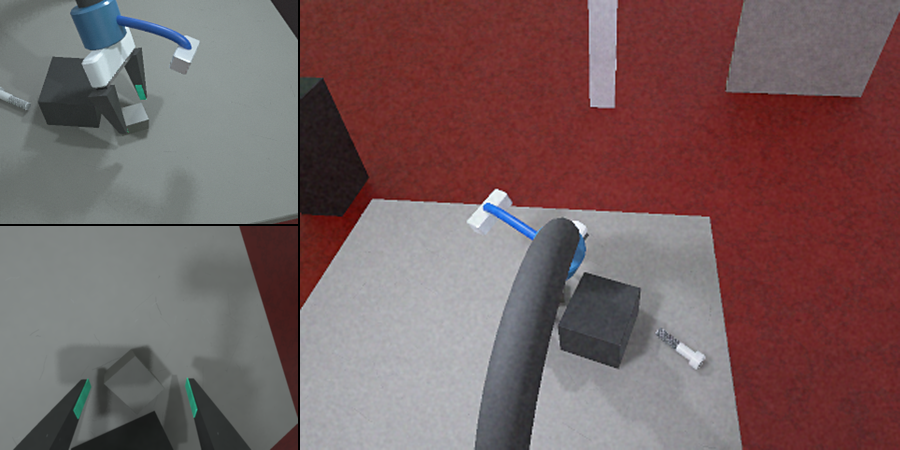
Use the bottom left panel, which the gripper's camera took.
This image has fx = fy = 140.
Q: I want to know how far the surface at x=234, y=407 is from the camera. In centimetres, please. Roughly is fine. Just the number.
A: 23
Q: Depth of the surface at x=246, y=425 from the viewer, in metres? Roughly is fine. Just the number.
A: 0.25
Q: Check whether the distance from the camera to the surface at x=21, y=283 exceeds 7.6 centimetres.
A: Yes.
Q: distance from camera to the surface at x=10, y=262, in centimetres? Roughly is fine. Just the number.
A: 13
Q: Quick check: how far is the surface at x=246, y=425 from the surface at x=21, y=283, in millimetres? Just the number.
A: 370
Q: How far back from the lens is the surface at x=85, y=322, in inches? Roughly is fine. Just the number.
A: 6
